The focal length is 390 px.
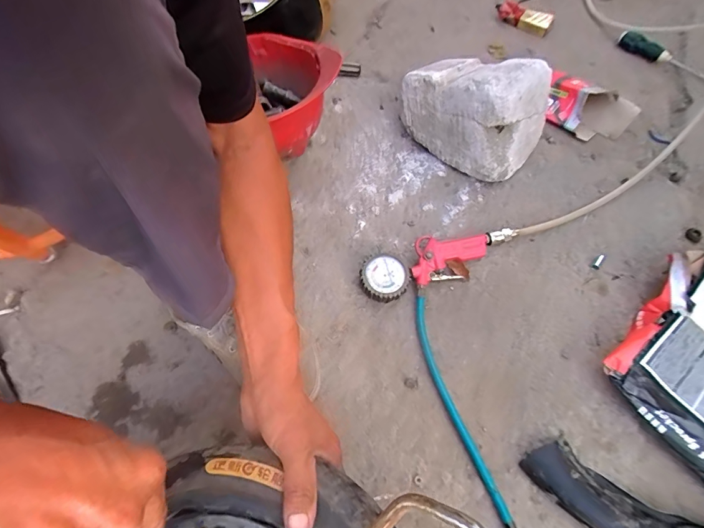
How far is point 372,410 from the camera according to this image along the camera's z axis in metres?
0.502

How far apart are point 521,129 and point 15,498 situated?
2.252ft

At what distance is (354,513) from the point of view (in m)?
0.308

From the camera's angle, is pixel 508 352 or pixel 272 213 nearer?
pixel 272 213

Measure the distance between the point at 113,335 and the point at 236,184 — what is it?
361 mm

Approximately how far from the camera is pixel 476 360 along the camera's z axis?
20.90 inches

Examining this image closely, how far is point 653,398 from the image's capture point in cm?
46.6

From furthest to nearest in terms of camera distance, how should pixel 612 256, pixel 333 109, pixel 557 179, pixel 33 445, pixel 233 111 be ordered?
pixel 333 109 > pixel 557 179 > pixel 612 256 > pixel 233 111 > pixel 33 445

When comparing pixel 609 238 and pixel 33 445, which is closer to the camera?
pixel 33 445

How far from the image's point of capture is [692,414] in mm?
459

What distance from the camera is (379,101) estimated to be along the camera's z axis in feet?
2.466

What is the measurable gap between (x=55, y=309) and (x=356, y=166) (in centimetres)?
52.0

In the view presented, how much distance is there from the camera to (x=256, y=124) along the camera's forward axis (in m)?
0.369

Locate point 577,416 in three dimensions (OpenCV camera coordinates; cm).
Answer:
(28.6, 19.4, 49.5)

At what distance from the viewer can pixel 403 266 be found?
56.5 cm

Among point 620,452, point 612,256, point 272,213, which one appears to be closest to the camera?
point 272,213

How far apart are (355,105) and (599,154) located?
0.446m

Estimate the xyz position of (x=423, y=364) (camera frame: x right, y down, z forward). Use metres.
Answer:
(0.098, 0.137, 0.531)

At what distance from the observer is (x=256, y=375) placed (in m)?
0.363

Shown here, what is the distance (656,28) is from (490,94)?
525mm

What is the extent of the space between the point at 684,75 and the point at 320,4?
2.402 ft

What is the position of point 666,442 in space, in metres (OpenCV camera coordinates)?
(0.377, 0.214, 0.468)

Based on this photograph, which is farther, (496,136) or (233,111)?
(496,136)
